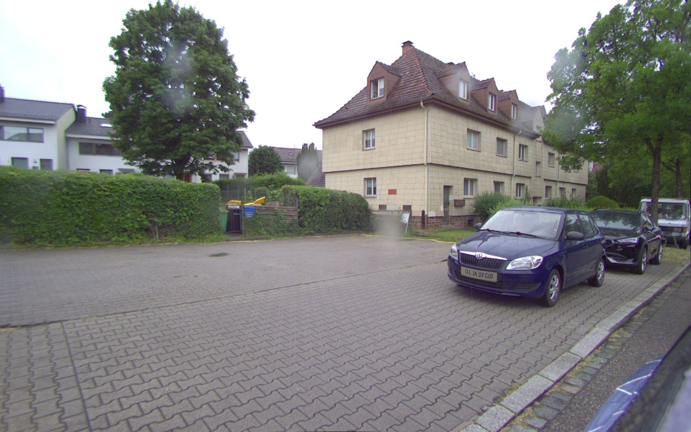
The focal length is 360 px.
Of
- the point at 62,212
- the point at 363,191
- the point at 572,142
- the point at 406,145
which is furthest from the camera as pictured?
the point at 363,191

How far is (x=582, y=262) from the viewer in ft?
19.6

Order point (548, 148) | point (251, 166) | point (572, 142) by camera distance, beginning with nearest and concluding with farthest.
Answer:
point (572, 142) < point (548, 148) < point (251, 166)

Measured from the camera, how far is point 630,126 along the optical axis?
11.4 metres

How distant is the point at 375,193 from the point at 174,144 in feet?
60.3

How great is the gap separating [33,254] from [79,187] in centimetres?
253

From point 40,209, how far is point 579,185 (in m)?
40.0

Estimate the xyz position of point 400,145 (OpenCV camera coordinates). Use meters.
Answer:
(3.08, -3.31, 18.59)

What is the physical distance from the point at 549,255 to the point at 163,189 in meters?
11.2

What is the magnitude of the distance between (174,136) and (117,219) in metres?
21.0

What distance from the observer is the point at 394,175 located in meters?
19.0

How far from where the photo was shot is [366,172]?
20588 millimetres

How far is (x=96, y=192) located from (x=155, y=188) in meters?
1.64

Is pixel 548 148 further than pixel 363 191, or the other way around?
pixel 548 148

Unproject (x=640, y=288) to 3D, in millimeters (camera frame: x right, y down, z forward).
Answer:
(5711, 1403, 6815)

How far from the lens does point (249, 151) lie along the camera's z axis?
174ft

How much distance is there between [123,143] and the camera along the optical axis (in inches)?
1074

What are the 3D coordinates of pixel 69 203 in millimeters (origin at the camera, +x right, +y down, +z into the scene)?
(-7646, -220, 10066)

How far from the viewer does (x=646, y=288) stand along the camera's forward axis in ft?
22.6

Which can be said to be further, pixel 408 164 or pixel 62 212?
pixel 408 164

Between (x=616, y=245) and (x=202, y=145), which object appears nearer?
(x=616, y=245)

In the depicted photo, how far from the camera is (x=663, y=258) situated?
1038cm

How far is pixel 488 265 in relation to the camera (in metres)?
5.28
